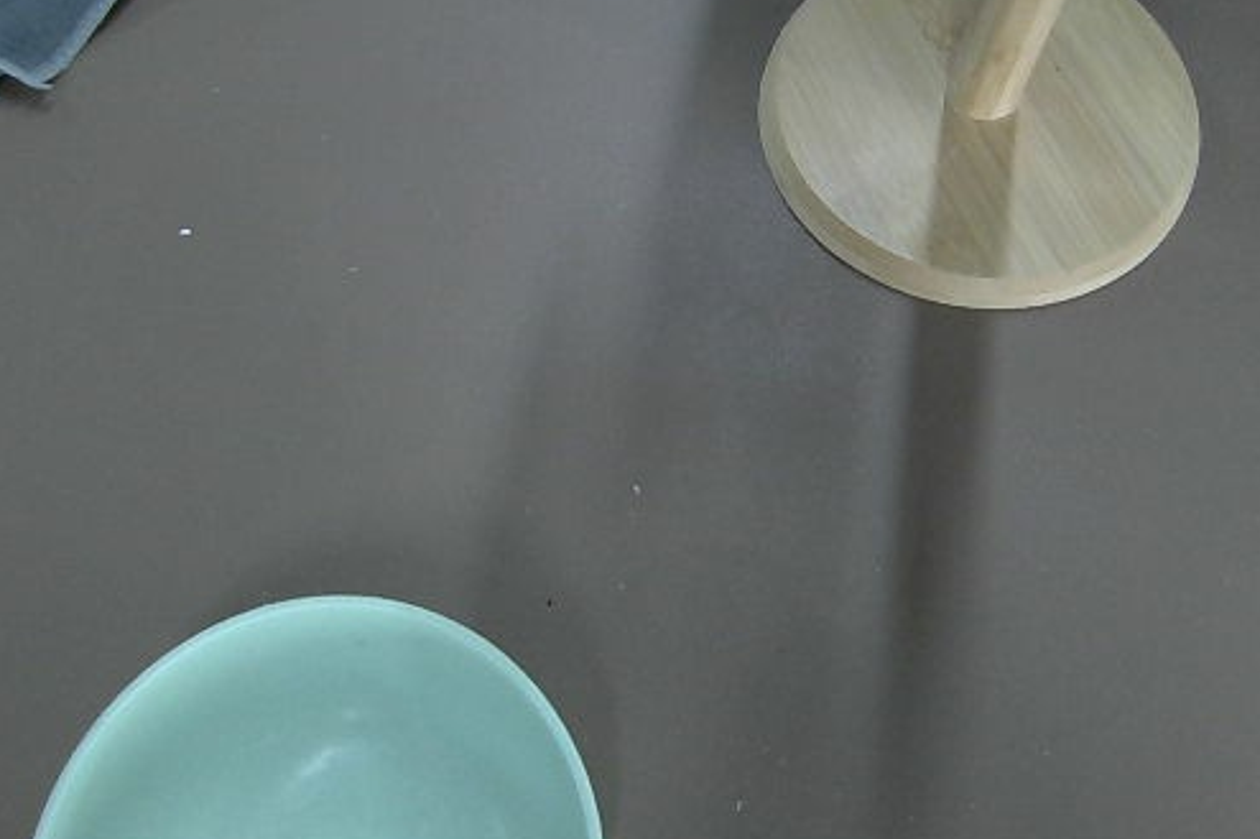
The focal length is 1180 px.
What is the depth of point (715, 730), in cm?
33.7
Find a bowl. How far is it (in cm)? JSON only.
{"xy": [330, 802], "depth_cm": 32.5}
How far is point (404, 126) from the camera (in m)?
0.422
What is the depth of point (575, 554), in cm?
35.8
